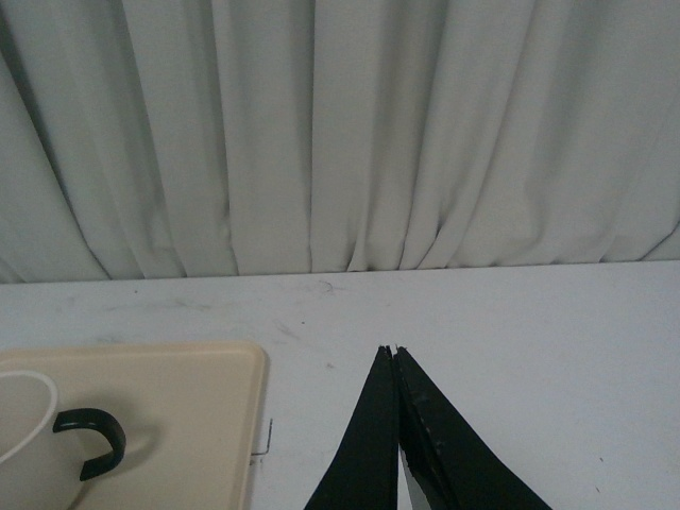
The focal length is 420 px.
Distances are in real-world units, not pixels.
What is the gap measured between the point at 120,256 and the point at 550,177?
1.809ft

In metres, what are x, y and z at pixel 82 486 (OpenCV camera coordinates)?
(-0.200, 0.176, 0.325)

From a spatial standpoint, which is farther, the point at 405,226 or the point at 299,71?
the point at 405,226

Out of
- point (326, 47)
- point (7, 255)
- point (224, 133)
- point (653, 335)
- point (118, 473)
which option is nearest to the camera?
point (118, 473)

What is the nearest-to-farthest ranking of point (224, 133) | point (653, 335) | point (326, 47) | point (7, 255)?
point (326, 47) < point (224, 133) < point (653, 335) < point (7, 255)

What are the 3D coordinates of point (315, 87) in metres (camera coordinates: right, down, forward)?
(-0.025, -0.171, 0.418)

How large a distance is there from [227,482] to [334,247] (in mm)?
305

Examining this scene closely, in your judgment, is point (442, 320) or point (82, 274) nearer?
point (442, 320)

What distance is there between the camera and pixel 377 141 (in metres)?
0.468

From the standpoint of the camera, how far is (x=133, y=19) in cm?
37.8

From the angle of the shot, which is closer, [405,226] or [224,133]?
[224,133]

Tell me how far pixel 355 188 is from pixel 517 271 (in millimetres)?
270

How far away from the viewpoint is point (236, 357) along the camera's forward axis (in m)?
0.454

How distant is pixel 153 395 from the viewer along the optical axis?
40.9 centimetres

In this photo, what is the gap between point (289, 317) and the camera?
512mm

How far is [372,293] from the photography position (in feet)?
1.806

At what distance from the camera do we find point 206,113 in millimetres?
435

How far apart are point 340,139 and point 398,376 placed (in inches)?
15.56

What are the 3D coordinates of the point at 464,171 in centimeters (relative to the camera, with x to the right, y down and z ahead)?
(14.4, -10.3, 48.9)

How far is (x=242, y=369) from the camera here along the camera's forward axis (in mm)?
439

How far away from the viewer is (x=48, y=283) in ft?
1.883

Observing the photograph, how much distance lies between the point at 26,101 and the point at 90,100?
8.4 cm

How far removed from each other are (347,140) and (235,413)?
0.297 metres
